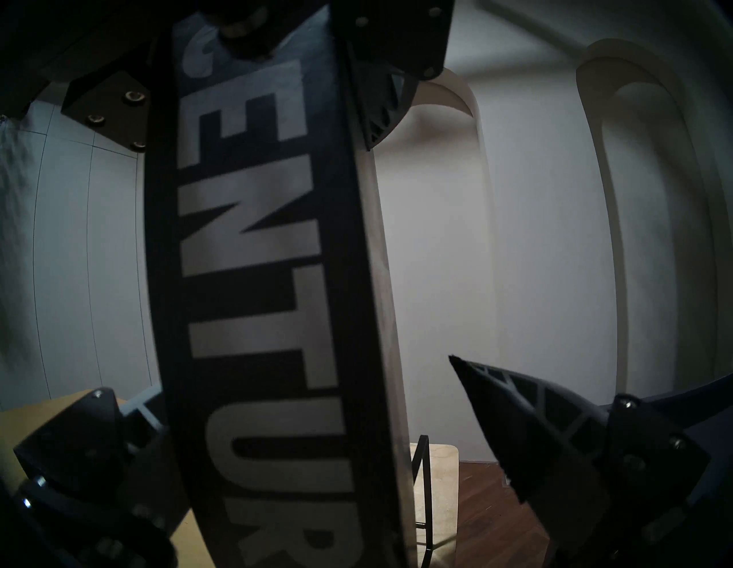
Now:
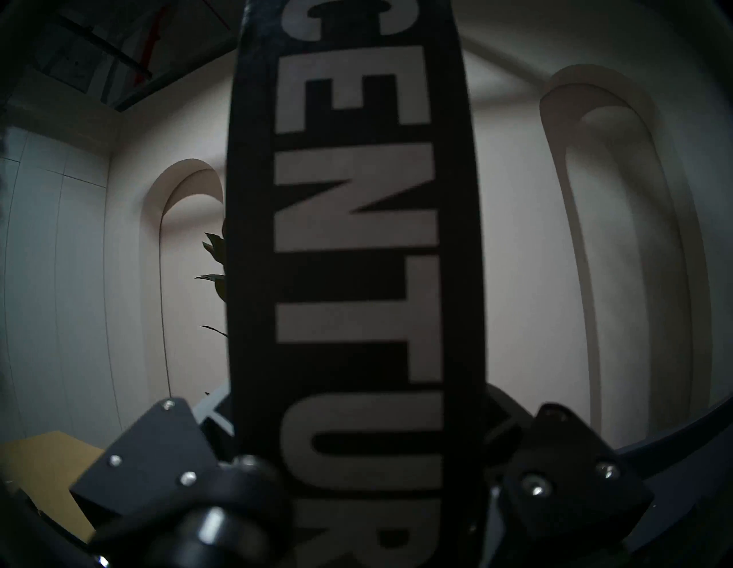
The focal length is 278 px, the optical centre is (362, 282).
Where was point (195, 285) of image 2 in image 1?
hidden
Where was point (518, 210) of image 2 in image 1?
[554, 181]
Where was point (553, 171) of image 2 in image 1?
[589, 142]
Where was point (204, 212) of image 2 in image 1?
hidden
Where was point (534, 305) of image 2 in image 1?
[566, 279]
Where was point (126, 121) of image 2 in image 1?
hidden
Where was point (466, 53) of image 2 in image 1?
[500, 21]
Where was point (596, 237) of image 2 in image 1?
[631, 213]
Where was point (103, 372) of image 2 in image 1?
[136, 338]
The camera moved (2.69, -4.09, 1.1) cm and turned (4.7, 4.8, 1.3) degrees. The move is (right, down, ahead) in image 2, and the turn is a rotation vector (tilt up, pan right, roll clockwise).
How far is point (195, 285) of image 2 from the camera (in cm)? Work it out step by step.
In image 1: hidden, so can't triangulate
Depth ≈ 185.9 cm
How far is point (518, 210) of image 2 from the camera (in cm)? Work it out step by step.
In image 1: (554, 181)
Lens distortion: too large to triangulate
Depth ≈ 121.6 cm
